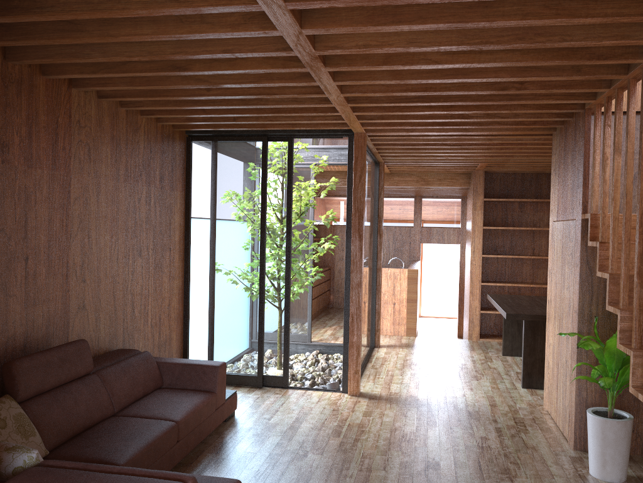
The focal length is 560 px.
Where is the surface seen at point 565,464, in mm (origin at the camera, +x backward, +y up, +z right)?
(-3525, -1389, 1487)

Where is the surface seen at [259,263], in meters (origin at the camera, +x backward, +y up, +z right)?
(-5.04, -0.17, -0.65)

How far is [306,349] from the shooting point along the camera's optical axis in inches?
280

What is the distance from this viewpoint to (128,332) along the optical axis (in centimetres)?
421

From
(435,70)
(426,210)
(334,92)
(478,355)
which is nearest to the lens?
(435,70)

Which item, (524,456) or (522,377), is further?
(522,377)

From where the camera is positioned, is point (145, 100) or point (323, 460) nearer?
point (323, 460)

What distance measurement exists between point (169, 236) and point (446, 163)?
11.7ft

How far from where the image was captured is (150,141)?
4.47m

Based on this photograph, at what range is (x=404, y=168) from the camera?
7.61 metres

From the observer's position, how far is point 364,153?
4822 millimetres

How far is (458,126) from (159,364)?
2912 mm

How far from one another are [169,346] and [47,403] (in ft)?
6.63

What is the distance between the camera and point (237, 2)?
212 centimetres

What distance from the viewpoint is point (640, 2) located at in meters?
2.14

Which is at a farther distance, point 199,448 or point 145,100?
point 145,100

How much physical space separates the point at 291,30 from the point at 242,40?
42 cm

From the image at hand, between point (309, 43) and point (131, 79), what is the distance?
1426 millimetres

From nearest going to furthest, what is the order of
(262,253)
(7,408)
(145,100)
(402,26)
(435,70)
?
(402,26)
(7,408)
(435,70)
(145,100)
(262,253)

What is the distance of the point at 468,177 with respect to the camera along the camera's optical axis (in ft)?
26.0

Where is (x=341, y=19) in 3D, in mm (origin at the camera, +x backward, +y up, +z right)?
(-2337, 945, 45)

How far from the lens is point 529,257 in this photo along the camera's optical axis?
7.40 m

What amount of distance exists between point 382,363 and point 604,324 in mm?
2798
